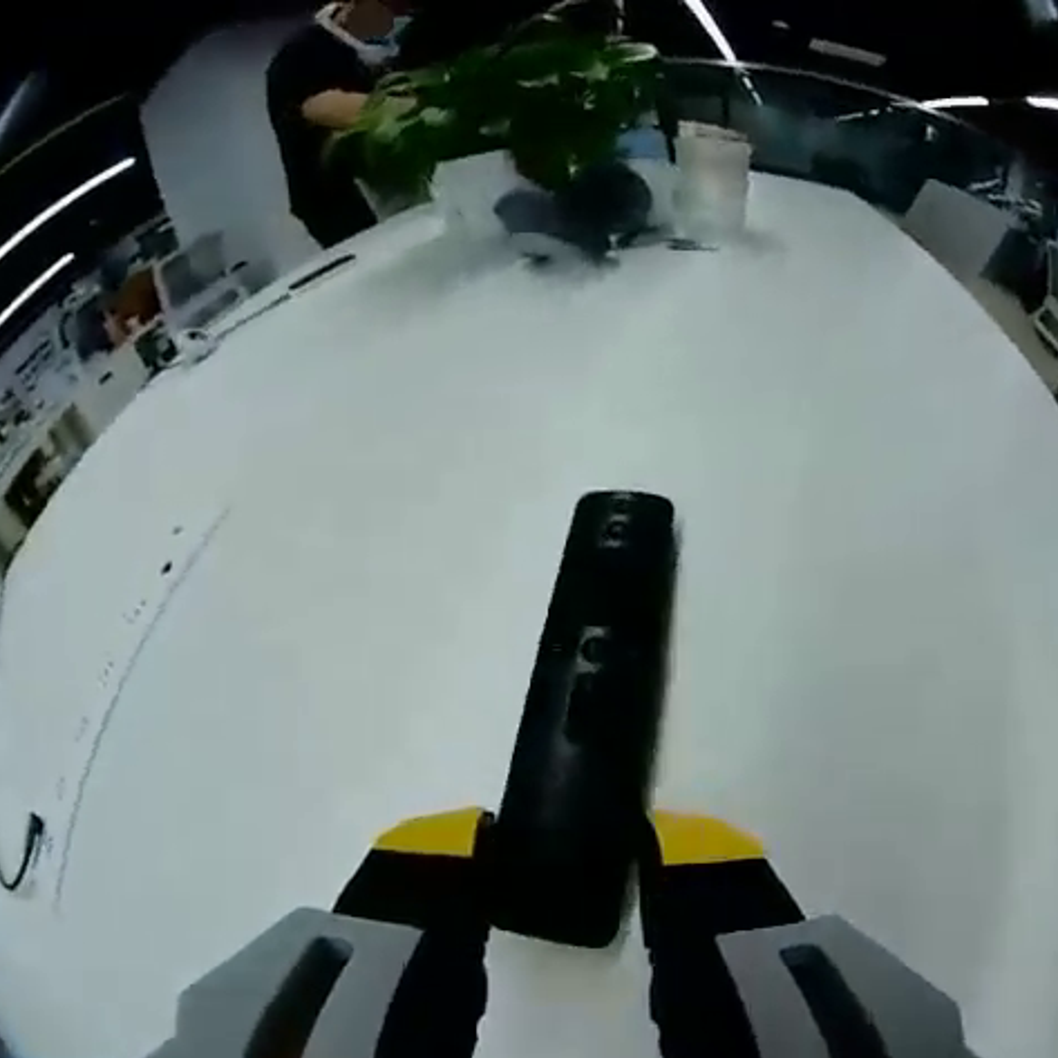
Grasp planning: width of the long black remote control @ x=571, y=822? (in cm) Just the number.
3.9

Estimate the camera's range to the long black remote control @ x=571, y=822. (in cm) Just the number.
10.7

